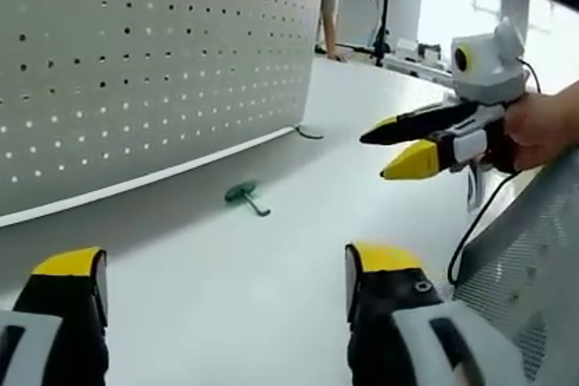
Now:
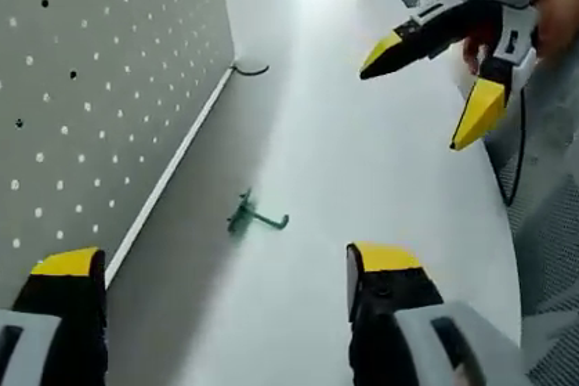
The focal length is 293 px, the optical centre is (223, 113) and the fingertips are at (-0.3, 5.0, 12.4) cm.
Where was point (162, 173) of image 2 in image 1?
[195, 159]
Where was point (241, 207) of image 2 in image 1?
[242, 191]
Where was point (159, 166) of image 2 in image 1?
[194, 154]
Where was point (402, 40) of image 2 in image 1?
[397, 121]
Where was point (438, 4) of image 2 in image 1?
[438, 104]
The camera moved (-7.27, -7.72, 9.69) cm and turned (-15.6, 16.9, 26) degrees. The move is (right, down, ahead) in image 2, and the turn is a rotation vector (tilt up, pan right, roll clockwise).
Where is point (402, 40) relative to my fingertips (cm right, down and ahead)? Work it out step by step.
In image 1: (397, 121)
Lens distortion: large, but it has little effect on this depth
Without the rotation = (397, 121) rotated by (15.6, -16.9, -26) degrees = (274, -10)
Shift in x = 274 - 402 = -128 px
Pixels from centre = 274 - 223 = 51 px
Depth = (focal length * move right - pixels from centre * move ahead) / shift = (293 * (-7.27) - 51 * 9.69) / (-128) = (-2130.11 - 494.19) / (-128) = -2624.3 / (-128) = 20.5 cm
Right of the camera: about 14.9 cm
Down from the camera: about -6.1 cm
Offset = (right, down, depth) - fingertips = (14.9, -6.1, 20.5) - (-0.3, 5.0, 12.4) = (15.2, -11.1, 8.1) cm
Is that point where the fingertips would close? no
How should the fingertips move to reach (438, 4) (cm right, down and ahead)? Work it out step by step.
In image 1: (438, 104)
Lens distortion: too large to triangulate
Estimated depth: about 19.3 cm
Right of the camera: about 19.0 cm
Down from the camera: about -9.6 cm
Offset = (right, down, depth) - fingertips = (19.0, -9.6, 19.3) - (-0.3, 5.0, 12.4) = (19.3, -14.6, 6.9) cm
Is that point where the fingertips would close? no
